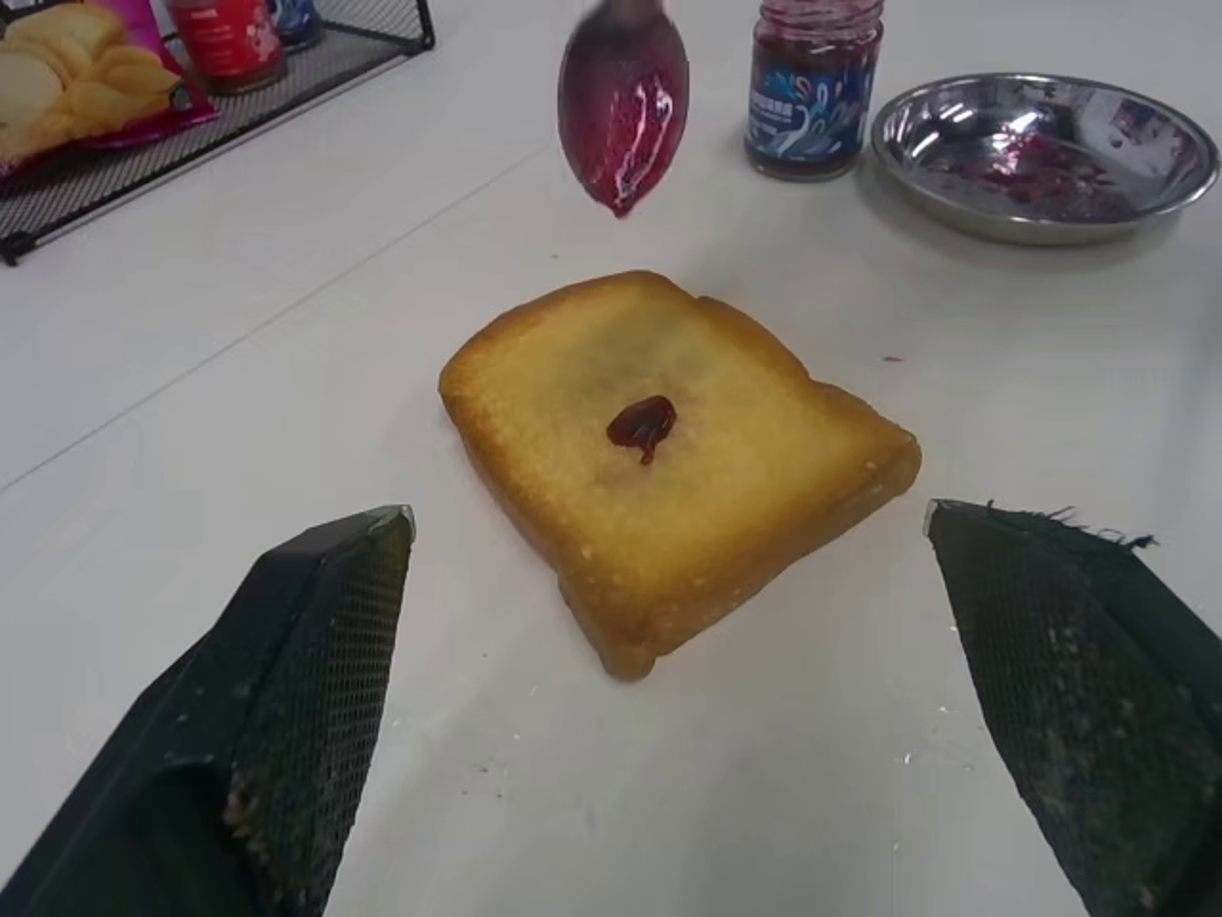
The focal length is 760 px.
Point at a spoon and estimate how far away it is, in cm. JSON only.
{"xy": [621, 157], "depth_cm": 18.2}
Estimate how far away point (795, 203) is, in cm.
35.2
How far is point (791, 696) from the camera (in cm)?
19.7
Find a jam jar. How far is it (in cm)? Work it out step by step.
Position in the image: (816, 46)
Edge pixels: (750, 83), (870, 93)
Span in the image = √((870 - 750)² + (93 - 83)²) = 120 px
True span ≈ 5.3 cm
Depth = focal length · true span / span in the image = 760 · 5.3 / 120 = 33.6 cm
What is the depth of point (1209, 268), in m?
0.30
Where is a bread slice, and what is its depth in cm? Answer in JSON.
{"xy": [774, 459], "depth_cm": 21.7}
